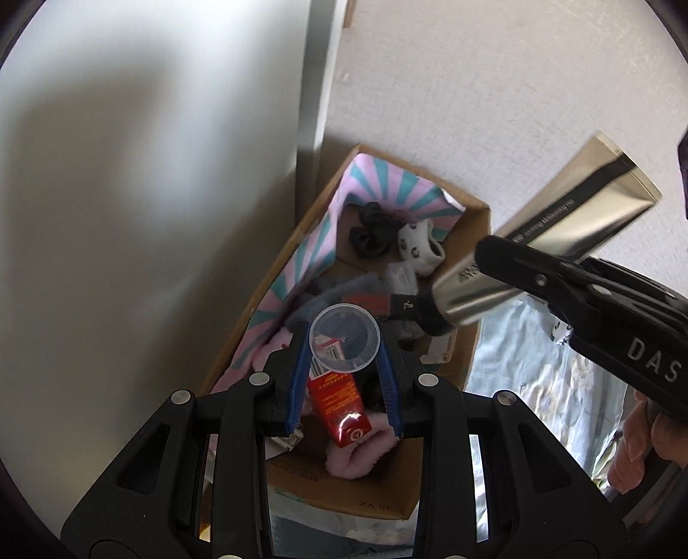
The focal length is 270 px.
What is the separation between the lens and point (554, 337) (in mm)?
346

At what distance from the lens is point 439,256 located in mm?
319

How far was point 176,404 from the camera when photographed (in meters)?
0.063

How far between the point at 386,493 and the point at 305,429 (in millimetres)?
110

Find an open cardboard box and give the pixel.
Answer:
(479, 228)

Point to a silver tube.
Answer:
(572, 205)

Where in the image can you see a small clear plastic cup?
(344, 337)

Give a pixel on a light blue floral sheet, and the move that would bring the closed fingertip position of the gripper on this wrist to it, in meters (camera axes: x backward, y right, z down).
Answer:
(538, 386), offset (-0.180, 0.309, 0.138)

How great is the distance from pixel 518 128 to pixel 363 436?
1.152 ft

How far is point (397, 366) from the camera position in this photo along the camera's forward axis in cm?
8.8

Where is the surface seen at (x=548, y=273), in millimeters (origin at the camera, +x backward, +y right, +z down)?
(-69, 69, -1)

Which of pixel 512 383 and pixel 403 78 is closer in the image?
pixel 403 78

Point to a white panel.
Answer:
(149, 215)

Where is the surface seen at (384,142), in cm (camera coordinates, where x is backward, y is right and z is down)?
(-29.5, 5.1, -16.7)

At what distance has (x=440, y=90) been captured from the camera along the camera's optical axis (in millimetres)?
214

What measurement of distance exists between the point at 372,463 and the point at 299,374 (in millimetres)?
181

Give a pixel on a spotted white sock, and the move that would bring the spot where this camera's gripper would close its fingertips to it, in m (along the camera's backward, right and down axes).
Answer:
[419, 247], offset (-0.191, 0.095, -0.073)

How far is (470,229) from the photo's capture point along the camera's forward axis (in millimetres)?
304

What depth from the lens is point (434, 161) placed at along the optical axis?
0.941ft

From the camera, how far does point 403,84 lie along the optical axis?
8.80 inches

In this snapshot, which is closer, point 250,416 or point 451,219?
point 250,416

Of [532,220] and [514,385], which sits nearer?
[532,220]
